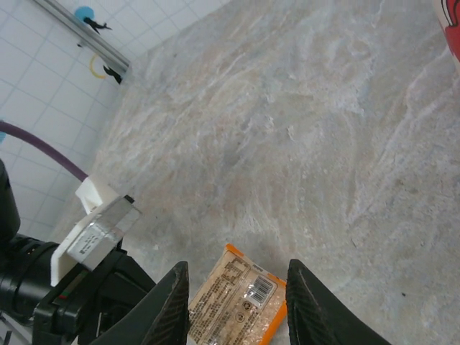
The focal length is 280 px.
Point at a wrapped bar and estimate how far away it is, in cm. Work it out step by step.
Position in the image: (241, 302)
Edges: (201, 286), (274, 333)
Span in the image = sqrt((274 - 201)**2 + (333 - 286)**2) = 87 px
Real span ~ 7.2 cm
Depth = focal length * real span / span in the image = 280 * 7.2 / 87 = 23.2 cm
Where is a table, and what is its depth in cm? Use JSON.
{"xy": [287, 108], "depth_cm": 36.1}
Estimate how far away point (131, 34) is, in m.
0.80
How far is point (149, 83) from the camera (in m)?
0.69
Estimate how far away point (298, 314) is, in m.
0.08
